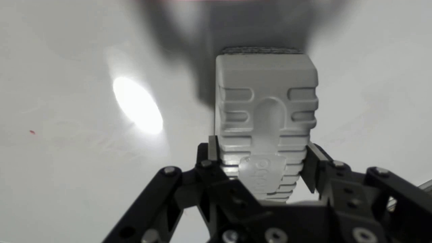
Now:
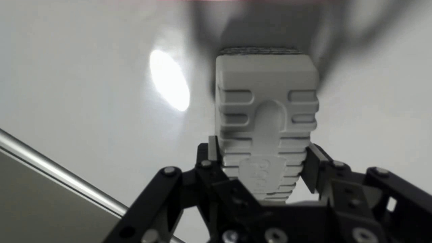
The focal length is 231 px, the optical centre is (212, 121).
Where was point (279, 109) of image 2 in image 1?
moved
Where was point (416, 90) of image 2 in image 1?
[317, 129]
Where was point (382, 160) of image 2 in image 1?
hidden
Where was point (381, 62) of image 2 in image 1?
hidden
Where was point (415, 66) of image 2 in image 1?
hidden
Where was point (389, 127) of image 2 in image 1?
hidden
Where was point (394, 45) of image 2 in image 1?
hidden
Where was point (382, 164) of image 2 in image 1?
hidden
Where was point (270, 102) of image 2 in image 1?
moved
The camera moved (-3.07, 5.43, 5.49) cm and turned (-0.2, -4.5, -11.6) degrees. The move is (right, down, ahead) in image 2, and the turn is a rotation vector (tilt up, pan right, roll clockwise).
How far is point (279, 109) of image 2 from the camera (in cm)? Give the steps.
Same point in image 1: it moved, so can't triangulate
Depth ≈ 13.2 cm
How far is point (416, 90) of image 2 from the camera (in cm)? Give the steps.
Same point in image 1: (317, 129)
Lens distortion: small
Corrected for the turn = (317, 129) rotated by (0.2, 4.5, 11.6) degrees = (336, 152)
Parallax in x = 336 - 416 = -80 px
Pixels from centre = 336 - 212 = 124 px
Depth = (focal length × move right - pixels from centre × move ahead) / parallax = (231 × (-3.07) - 124 × 5.49) / (-80) = (-709.17 - 680.76) / (-80) = -1389.93 / (-80) = 17.4 cm
